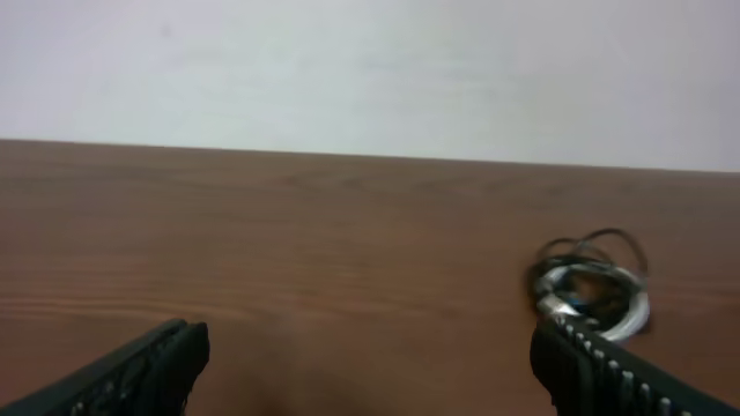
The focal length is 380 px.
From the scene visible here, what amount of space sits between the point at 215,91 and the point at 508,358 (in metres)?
0.513

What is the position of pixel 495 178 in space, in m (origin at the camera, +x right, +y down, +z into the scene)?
(0.199, -0.049, 0.610)

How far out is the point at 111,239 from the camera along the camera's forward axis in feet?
1.240

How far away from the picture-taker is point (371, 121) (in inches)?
23.63

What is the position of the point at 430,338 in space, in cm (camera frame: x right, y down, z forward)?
(4.8, 10.8, 31.4)

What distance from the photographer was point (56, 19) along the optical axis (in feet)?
1.584

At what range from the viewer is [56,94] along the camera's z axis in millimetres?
526

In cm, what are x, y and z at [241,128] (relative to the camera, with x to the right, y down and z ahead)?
(-20.4, -12.4, 58.1)

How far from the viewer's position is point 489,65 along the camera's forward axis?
579 millimetres

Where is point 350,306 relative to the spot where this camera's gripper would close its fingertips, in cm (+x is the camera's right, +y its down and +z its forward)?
(-1.9, 5.3, 23.9)

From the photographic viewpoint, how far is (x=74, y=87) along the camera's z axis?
1.720 ft

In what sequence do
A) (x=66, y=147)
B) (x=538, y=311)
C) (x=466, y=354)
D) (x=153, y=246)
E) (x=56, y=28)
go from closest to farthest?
(x=466, y=354)
(x=538, y=311)
(x=153, y=246)
(x=56, y=28)
(x=66, y=147)

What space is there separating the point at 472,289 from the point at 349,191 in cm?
22.4

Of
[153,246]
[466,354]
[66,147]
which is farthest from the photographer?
[66,147]

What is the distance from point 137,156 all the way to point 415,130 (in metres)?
0.424

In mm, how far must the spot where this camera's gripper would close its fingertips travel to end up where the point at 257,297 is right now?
261

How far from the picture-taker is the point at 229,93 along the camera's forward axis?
0.552 meters

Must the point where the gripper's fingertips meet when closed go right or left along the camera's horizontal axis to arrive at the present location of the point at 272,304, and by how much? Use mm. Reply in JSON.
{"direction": "left", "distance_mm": 87}

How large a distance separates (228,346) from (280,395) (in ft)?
0.199

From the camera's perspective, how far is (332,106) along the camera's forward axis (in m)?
0.580

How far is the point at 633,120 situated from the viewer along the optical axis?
66.1 centimetres

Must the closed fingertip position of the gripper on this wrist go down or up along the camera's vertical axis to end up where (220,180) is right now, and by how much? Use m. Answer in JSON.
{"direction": "up", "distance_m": 0.071}

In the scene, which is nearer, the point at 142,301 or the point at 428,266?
the point at 142,301

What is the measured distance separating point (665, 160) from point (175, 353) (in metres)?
0.880

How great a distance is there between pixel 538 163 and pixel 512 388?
0.495 meters

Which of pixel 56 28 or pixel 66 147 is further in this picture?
pixel 66 147

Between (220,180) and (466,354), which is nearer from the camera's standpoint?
(466,354)
